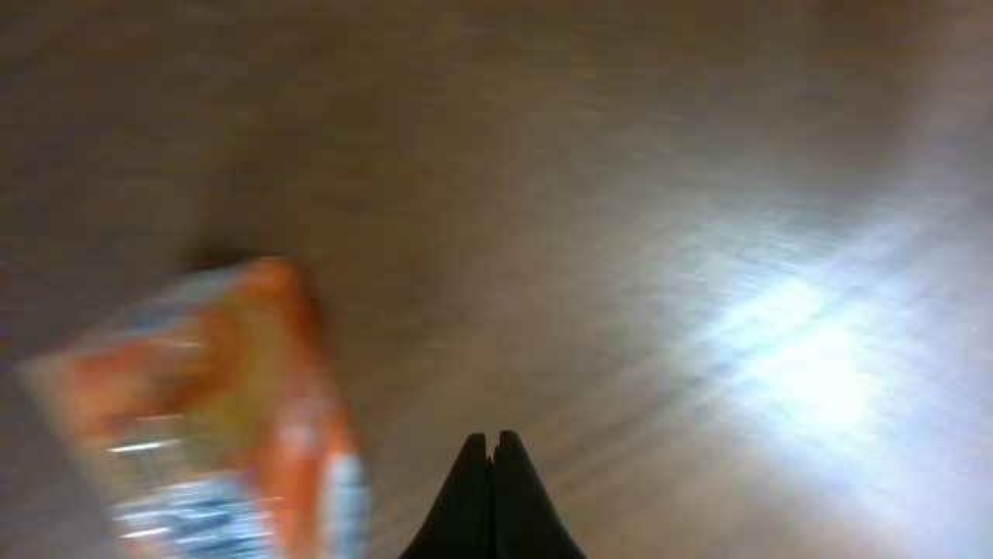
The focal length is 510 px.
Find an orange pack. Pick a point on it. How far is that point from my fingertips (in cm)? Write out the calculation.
Where the fingertips would meet: at (492, 458), depth ≈ 9.5 cm
Orange pack: at (194, 406), depth ≈ 10.9 cm
Forward = object depth - fingertip depth = 10.9 - 9.5 = 1.4 cm
Right of the fingertips ≈ -6.5 cm
Down from the fingertips ≈ -0.6 cm
Straight-line distance = √(forward² + right² + down²) = √(1.4² + (-6.5)² + (-0.6)²) = 6.7 cm
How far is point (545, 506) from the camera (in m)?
0.066
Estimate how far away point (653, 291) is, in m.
0.146
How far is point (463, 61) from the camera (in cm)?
12.2
